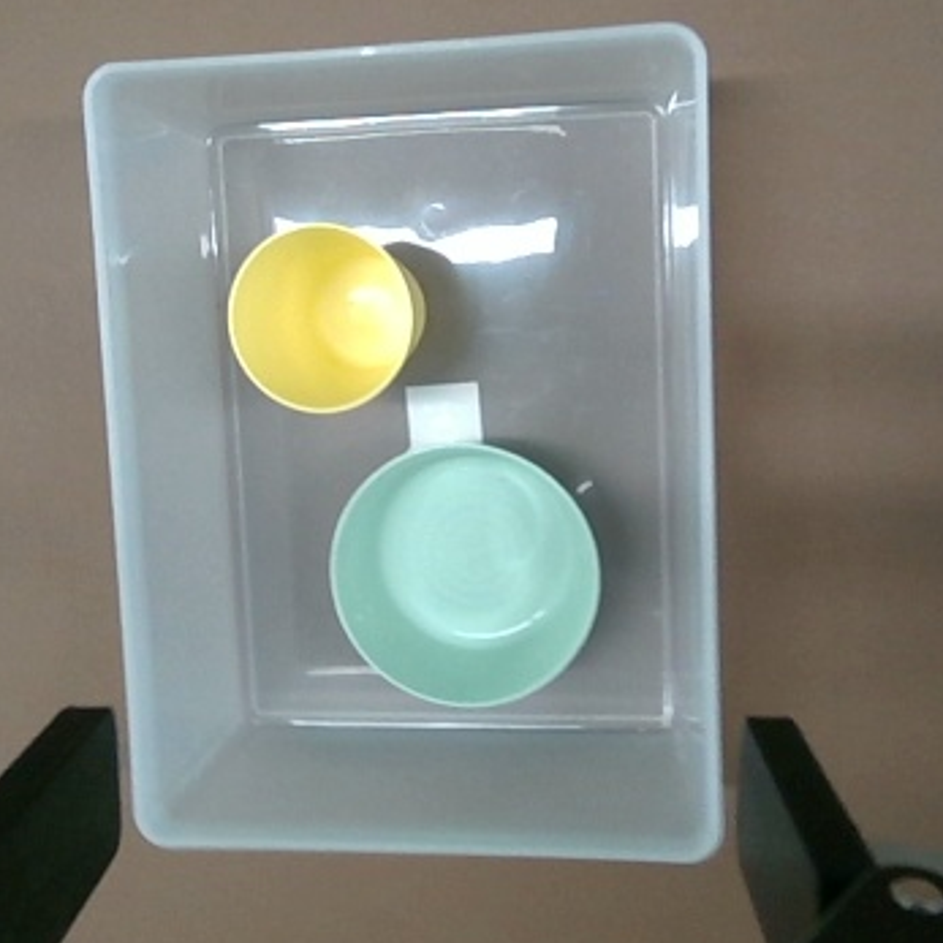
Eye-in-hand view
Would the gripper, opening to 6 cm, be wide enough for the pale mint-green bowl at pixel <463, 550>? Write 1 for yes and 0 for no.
0
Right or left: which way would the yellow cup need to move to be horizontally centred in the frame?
Right
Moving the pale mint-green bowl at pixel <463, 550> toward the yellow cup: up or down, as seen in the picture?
Up
